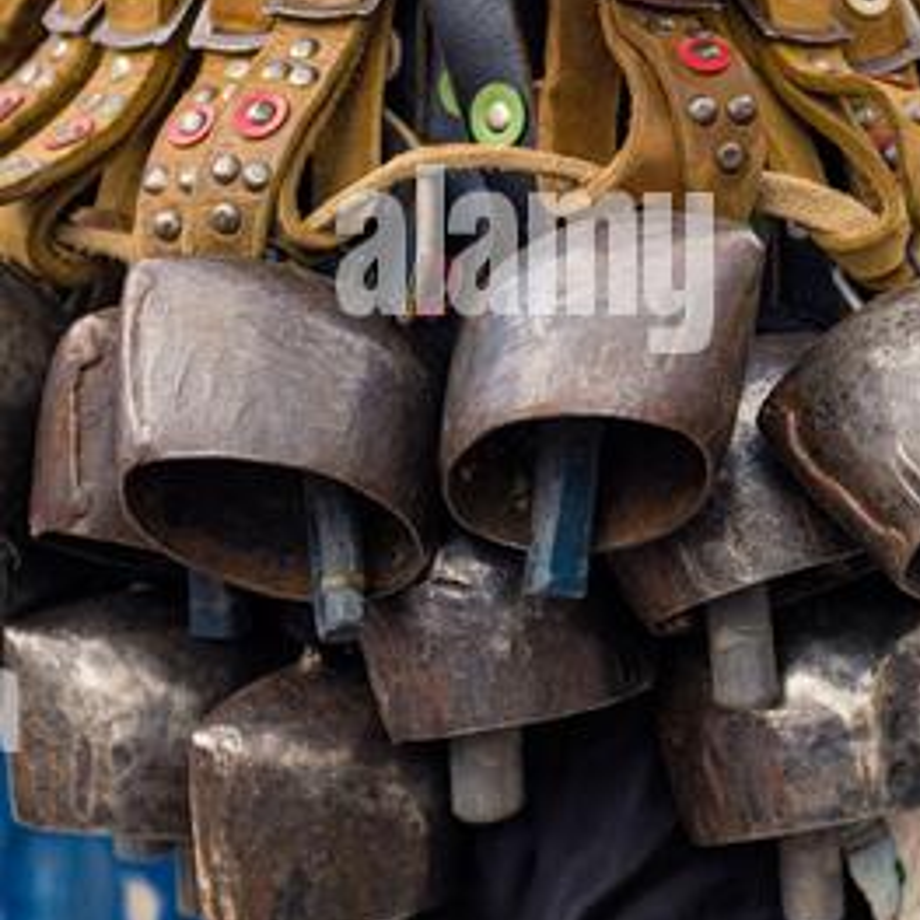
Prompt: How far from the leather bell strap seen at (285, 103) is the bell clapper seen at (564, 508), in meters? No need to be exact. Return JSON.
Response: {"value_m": 0.25}

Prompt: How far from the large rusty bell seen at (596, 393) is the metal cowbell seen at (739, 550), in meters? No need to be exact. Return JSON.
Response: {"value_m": 0.12}

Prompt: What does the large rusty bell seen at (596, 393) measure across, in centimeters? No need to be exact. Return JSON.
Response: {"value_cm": 15}

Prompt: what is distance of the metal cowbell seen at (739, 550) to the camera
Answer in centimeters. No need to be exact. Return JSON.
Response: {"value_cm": 144}

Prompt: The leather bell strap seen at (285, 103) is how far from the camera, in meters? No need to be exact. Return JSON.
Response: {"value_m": 1.54}

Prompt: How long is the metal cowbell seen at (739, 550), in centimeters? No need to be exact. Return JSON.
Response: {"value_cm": 16}

